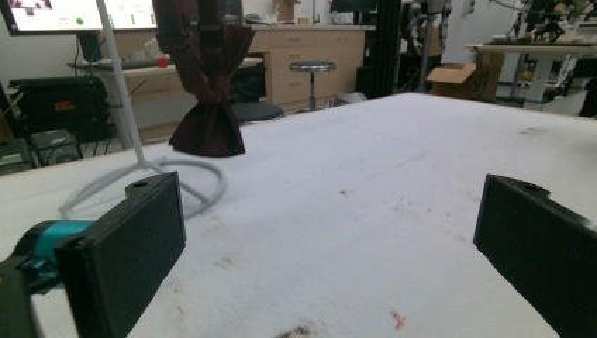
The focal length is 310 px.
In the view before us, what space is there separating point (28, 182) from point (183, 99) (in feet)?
5.793

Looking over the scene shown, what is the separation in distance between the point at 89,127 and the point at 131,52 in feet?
3.613

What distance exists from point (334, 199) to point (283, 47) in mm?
3024

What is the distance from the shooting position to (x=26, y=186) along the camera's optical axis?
0.305 metres

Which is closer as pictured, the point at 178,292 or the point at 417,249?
the point at 178,292

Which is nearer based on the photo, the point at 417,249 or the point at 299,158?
the point at 417,249

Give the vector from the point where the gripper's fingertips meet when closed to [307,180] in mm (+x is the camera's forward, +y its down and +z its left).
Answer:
(196, 4, 1)

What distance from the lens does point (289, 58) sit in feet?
10.222

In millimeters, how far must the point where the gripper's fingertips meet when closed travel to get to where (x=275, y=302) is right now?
91

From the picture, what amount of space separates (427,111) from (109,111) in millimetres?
2536

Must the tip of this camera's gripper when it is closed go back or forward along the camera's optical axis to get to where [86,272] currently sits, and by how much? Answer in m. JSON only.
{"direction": "back", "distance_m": 0.061}

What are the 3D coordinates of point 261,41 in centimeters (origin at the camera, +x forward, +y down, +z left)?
(285.8, -119.6, 35.2)

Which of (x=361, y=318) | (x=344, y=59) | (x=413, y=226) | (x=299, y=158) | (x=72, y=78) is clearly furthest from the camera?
(x=344, y=59)

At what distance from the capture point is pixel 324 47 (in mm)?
3348

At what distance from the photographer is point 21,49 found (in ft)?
7.454

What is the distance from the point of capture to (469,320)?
15.8cm

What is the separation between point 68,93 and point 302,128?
2460mm

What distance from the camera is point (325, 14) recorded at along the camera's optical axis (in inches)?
139.49

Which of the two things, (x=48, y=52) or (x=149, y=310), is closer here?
(x=149, y=310)

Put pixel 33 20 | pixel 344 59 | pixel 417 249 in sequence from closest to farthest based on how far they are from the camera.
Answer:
pixel 417 249 → pixel 33 20 → pixel 344 59

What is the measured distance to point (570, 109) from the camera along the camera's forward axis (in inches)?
89.21

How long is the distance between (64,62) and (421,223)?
3087 millimetres

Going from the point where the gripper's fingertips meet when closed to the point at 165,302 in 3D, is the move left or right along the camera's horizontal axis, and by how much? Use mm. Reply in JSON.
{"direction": "left", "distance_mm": 85}

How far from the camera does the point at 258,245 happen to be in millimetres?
217

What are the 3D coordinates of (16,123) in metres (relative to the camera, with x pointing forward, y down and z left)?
(2.103, -0.319, 1.958)

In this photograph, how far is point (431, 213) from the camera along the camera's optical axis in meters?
0.251

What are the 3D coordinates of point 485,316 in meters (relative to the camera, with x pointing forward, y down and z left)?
(0.161, 0.078, -0.099)
